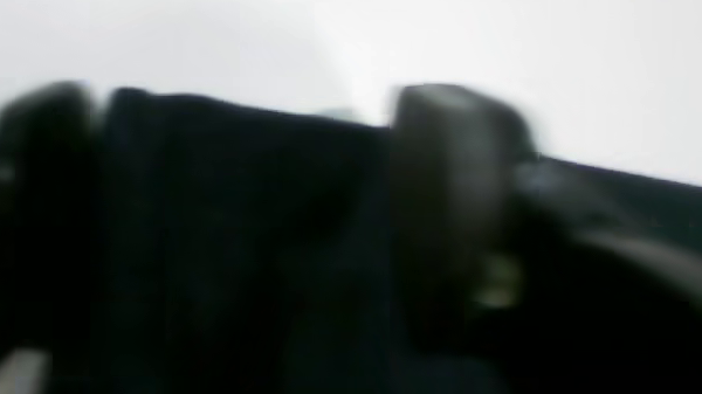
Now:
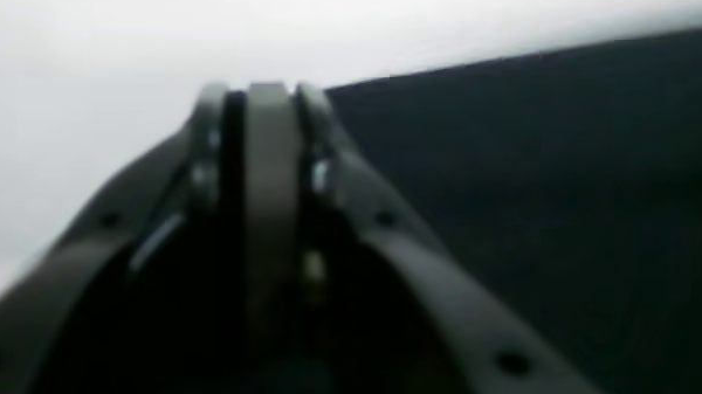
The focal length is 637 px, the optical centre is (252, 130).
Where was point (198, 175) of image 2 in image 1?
on the gripper
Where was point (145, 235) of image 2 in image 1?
on the gripper
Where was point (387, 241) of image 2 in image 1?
on the gripper
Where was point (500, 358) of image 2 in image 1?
on the gripper
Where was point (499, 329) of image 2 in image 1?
on the gripper
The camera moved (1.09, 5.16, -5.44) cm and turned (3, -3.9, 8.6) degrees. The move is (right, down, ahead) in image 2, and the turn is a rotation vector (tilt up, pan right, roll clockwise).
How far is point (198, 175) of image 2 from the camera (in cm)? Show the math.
Same point in image 1: it moves with the camera, so can't triangulate
Depth: about 9.4 cm
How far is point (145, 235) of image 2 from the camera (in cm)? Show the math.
Same point in image 1: it moves with the camera, so can't triangulate
Depth: about 8.3 cm
